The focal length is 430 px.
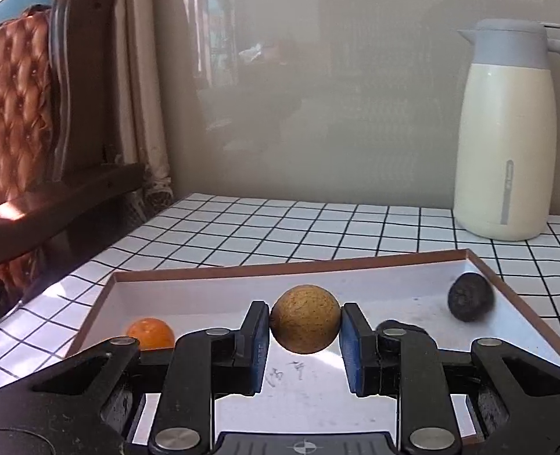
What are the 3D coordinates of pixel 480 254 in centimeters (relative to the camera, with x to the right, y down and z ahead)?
(23.3, 3.3, 47.2)

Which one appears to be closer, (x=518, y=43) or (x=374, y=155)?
(x=518, y=43)

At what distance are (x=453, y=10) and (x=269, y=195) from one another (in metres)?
0.419

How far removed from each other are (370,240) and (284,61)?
12.52 inches

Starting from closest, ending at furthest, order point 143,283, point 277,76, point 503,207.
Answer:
1. point 143,283
2. point 503,207
3. point 277,76

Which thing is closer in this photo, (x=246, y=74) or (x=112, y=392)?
(x=112, y=392)

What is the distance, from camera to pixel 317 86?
64.2 cm

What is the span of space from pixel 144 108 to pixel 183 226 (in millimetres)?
243

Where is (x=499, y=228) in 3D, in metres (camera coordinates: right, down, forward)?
(0.267, 0.003, 0.486)

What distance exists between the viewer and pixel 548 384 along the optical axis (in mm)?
75

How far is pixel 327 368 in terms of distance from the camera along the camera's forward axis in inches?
12.27

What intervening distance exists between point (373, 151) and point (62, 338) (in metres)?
0.501

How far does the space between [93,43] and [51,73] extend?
0.085 m

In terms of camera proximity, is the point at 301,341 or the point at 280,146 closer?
the point at 301,341

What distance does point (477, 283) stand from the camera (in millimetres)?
340

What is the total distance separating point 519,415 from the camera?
62 millimetres

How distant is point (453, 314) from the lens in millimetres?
355

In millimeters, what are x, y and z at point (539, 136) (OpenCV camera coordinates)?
(306, -106, 442)

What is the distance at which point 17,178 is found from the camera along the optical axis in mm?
598

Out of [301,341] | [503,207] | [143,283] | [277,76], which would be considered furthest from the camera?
[277,76]

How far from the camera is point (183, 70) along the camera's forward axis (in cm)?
70.5

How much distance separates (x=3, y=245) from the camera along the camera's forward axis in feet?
1.443

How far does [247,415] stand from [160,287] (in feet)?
0.503
